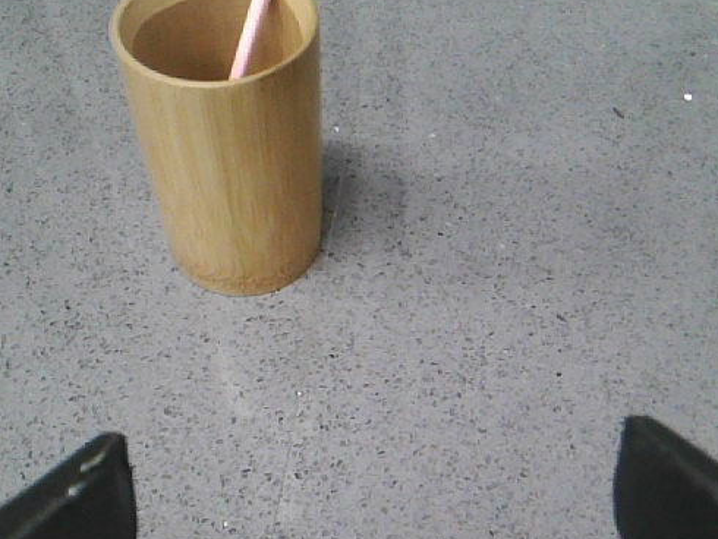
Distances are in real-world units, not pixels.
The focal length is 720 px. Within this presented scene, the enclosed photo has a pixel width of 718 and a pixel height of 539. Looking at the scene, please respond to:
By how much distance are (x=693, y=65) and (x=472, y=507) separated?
363 mm

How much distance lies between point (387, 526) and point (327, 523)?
0.96 inches

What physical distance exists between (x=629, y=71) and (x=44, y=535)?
49.3 centimetres

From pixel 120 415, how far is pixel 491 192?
0.232 meters

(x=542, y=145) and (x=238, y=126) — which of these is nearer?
(x=238, y=126)

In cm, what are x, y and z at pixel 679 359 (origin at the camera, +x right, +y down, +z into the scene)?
(15.5, 4.4, 34.8)

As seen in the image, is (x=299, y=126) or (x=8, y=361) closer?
(x=299, y=126)

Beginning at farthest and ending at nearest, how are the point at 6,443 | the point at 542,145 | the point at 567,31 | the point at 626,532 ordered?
the point at 567,31, the point at 542,145, the point at 6,443, the point at 626,532

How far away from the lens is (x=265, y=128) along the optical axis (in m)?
0.279

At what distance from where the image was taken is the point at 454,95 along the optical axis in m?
0.468

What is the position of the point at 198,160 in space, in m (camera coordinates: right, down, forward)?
(-0.063, -0.043, 0.284)

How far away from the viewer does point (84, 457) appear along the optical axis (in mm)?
102

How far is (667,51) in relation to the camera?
509mm

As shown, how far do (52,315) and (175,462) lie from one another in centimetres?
10.1

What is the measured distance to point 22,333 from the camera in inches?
13.49

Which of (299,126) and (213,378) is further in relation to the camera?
(213,378)

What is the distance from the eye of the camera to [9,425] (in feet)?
1.028

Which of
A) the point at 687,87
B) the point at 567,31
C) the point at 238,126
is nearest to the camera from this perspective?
the point at 238,126

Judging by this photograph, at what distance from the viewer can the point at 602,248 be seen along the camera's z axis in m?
0.391

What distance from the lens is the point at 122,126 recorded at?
43.6 centimetres

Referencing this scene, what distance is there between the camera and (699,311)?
36.7 cm

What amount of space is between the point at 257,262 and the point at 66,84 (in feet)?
0.694

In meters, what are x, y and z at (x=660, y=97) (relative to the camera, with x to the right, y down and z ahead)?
(0.198, -0.113, 0.476)
